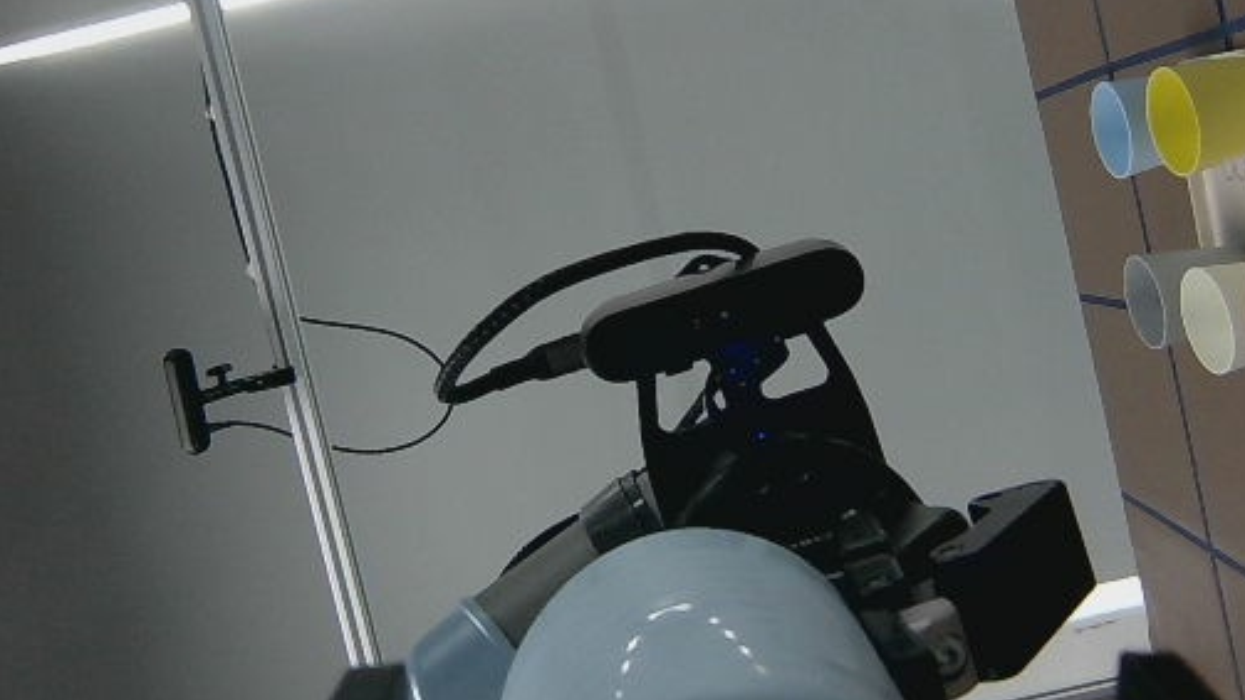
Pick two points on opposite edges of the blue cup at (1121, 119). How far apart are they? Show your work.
Physical span ≈ 7.3 cm
Opposite edges: (1115, 83), (1132, 175)
Span in pixels = √((1132 - 1115)² + (175 - 83)²) = 94 px
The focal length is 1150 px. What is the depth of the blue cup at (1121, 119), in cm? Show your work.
Depth = focal length × physical span / span in pixels = 1150 × 7.3 / 94 = 89.3 cm
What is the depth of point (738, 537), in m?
0.281
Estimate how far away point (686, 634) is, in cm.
22.2
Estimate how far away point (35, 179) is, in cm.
192.3
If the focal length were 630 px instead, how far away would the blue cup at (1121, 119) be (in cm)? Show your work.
Depth = focal length × physical span / span in pixels = 630 × 7.3 / 94 = 48.9 cm
